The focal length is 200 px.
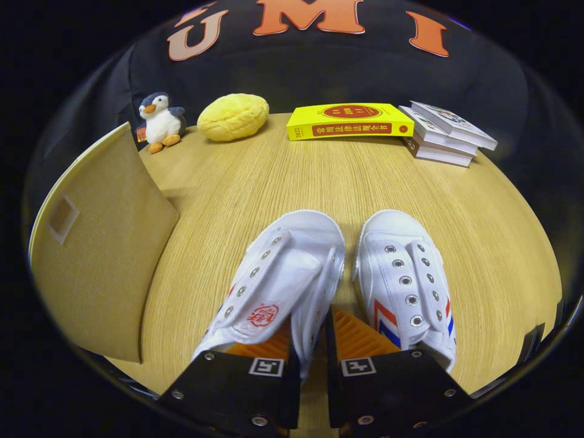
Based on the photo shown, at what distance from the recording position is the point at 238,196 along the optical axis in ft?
0.93

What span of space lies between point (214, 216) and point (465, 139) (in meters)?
0.51

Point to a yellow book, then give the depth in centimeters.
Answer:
(349,120), 33.7 centimeters

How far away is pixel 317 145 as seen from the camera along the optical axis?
371 mm

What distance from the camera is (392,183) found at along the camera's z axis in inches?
11.06

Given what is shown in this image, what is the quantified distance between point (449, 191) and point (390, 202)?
139 mm

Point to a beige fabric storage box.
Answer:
[99,243]

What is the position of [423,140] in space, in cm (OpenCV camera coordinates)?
(25.5, -18.4, 30.5)

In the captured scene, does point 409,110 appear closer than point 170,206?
No

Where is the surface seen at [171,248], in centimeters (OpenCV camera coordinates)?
(-16.0, 4.2, 22.7)

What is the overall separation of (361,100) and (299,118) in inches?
11.23

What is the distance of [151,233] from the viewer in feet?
0.67

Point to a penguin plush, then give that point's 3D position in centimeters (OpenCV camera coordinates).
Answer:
[161, 121], at (-38.1, -31.8, 41.1)

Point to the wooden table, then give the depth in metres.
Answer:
(312, 176), 0.301 metres

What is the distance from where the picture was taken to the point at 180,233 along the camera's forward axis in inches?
9.59

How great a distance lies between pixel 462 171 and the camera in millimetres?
309

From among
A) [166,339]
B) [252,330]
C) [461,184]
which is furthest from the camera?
[461,184]

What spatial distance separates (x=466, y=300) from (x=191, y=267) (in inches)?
12.86

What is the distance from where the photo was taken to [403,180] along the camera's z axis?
11.24 inches

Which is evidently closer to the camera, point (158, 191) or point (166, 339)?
point (166, 339)

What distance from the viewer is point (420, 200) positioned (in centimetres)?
25.3

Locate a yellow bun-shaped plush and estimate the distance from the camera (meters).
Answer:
[233,117], 0.357 meters
